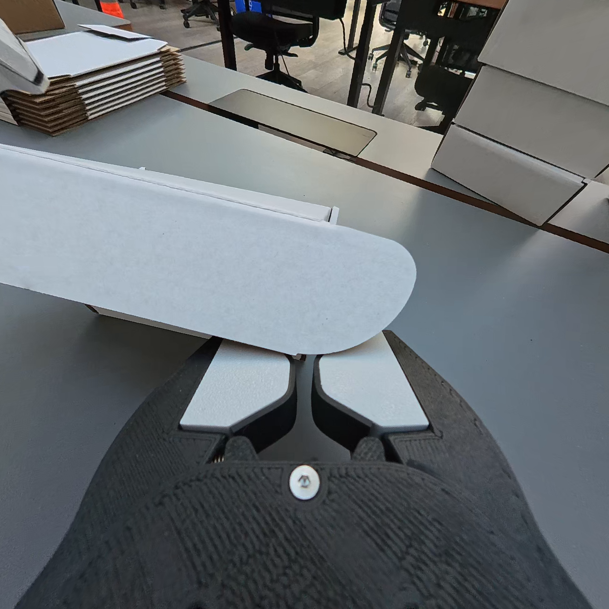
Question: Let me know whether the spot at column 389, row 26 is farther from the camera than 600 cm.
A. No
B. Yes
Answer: A

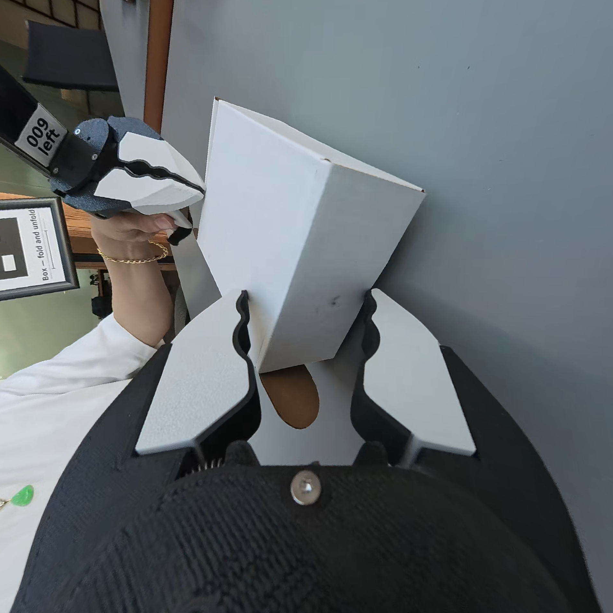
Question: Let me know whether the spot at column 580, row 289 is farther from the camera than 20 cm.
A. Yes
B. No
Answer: B

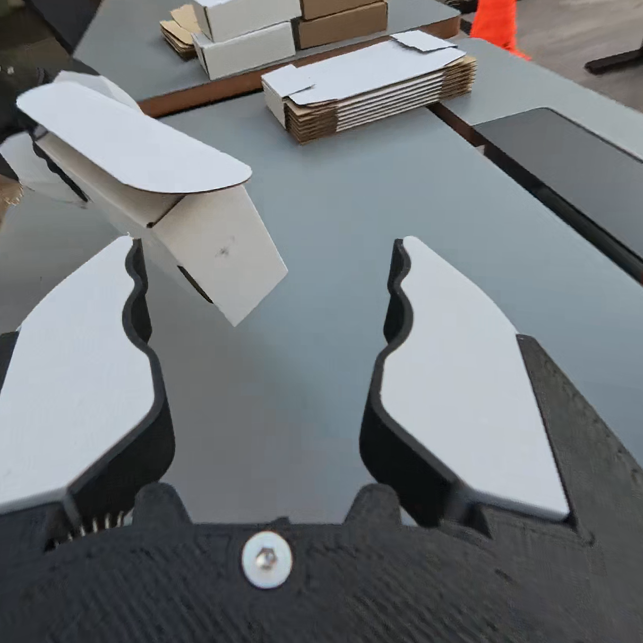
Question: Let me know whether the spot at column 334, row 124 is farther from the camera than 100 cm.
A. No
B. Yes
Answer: A

